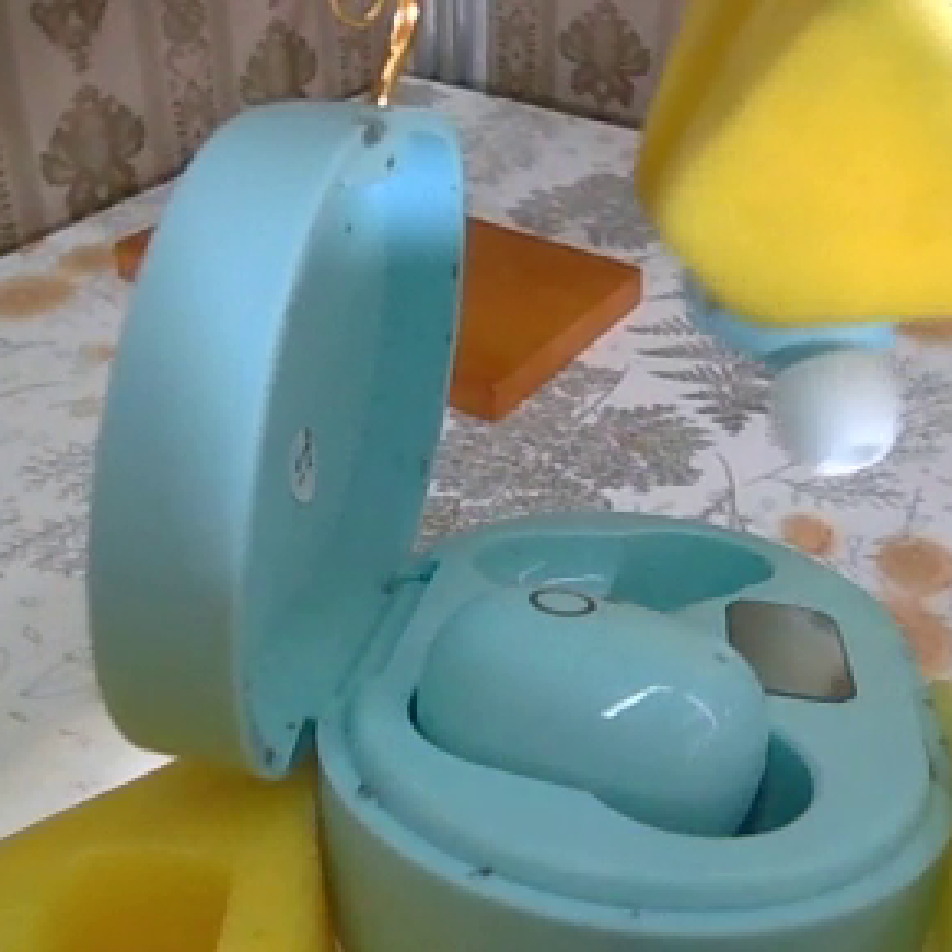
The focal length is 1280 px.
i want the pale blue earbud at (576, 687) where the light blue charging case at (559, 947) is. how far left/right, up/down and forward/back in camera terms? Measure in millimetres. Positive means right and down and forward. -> (+0, +10, -10)
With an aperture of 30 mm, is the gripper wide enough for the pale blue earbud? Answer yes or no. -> yes
